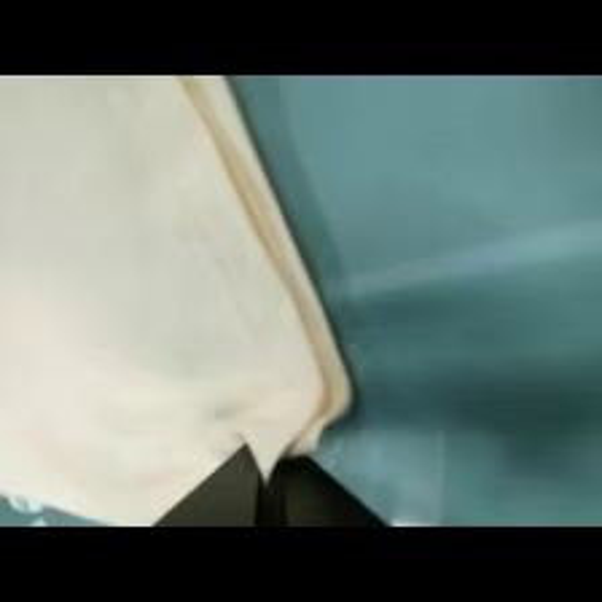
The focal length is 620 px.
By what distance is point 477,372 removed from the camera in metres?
0.142

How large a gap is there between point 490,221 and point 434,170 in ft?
0.048

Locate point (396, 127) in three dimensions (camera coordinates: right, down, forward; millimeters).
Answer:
(26, -39, 117)

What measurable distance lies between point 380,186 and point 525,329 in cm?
4.3

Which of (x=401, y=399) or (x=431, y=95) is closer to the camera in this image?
(x=431, y=95)

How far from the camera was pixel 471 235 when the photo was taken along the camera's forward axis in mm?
122

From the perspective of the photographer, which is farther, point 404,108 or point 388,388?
point 388,388

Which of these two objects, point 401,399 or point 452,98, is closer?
point 452,98

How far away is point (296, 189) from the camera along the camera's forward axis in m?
0.136

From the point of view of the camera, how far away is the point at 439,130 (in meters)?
0.113

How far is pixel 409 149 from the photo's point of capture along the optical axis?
0.118 meters

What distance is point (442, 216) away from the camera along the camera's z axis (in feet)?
0.404

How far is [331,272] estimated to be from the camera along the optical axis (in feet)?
0.476

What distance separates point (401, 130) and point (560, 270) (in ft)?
0.132

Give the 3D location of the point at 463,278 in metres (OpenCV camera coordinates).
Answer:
(0.042, -0.012, 0.129)

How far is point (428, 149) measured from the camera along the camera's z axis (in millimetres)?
116

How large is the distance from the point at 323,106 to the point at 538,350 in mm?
68

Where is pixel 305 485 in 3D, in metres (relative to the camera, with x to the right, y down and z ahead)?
(0.011, 0.037, 0.152)

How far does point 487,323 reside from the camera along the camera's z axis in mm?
133

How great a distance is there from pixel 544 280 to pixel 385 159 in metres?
0.039
